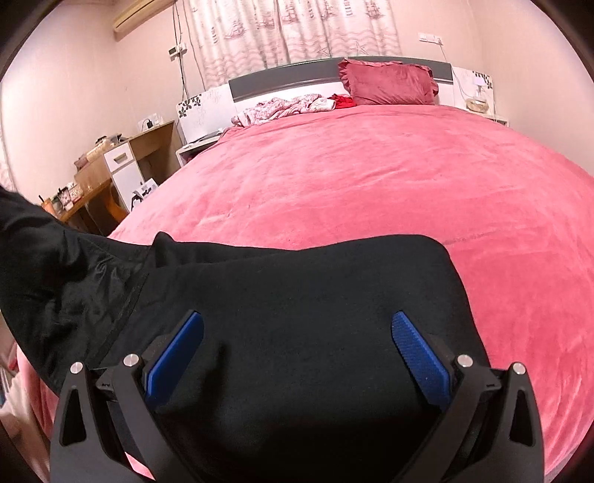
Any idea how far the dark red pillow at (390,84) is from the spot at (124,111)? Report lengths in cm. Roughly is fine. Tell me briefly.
Around 250 centimetres, point to point.
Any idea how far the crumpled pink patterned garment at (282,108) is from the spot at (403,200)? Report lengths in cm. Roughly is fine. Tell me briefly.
Around 138 centimetres, point to point.
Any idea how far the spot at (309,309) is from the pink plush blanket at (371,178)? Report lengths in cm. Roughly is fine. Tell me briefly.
Around 23 centimetres, point to point.
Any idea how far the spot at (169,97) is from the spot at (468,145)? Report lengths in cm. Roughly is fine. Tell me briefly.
Around 232 centimetres, point to point.
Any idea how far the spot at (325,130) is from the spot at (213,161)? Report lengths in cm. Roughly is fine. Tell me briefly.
Around 35 centimetres, point to point.
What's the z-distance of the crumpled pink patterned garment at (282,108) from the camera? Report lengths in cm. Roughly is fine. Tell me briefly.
Depth: 129 centimetres.
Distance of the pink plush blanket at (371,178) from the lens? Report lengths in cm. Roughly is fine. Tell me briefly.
It's about 29 centimetres away.
